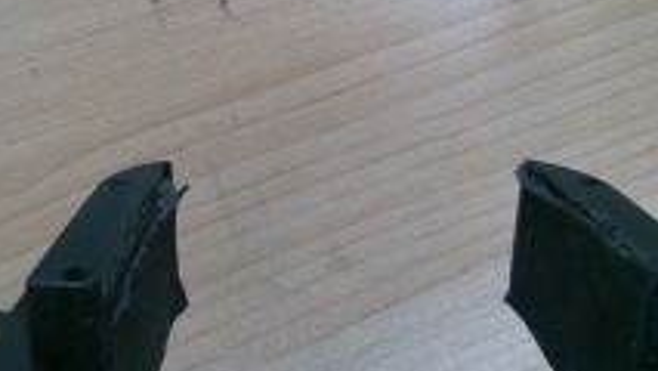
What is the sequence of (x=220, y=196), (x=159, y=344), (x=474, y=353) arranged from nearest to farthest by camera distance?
(x=159, y=344) < (x=474, y=353) < (x=220, y=196)

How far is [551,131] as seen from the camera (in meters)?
0.18

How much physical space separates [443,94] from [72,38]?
11.7cm

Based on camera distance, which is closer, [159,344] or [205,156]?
[159,344]

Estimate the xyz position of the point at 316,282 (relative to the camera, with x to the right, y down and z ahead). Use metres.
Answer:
(-0.003, 0.023, 0.158)

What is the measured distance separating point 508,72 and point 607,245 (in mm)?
123

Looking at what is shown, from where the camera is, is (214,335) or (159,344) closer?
(159,344)

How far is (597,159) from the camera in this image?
17.7cm

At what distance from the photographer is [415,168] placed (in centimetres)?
17.7

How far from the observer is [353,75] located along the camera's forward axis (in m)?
0.20

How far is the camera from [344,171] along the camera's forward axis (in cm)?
17.6

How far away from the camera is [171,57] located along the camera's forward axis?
202mm

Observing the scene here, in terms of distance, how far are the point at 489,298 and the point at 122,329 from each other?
101 millimetres

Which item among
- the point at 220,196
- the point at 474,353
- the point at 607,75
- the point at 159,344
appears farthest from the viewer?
the point at 607,75

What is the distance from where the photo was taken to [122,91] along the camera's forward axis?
0.20m

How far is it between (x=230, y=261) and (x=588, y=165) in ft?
0.31

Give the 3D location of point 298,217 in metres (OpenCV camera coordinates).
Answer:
(-0.008, 0.008, 0.169)

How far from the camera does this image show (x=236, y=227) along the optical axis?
167mm

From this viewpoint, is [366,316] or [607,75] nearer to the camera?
[366,316]

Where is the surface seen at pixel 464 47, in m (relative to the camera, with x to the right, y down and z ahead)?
(0.040, -0.041, 0.201)

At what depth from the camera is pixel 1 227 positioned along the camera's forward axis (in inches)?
6.63

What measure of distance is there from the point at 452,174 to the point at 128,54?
4.14 inches

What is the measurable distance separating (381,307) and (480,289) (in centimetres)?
2.3
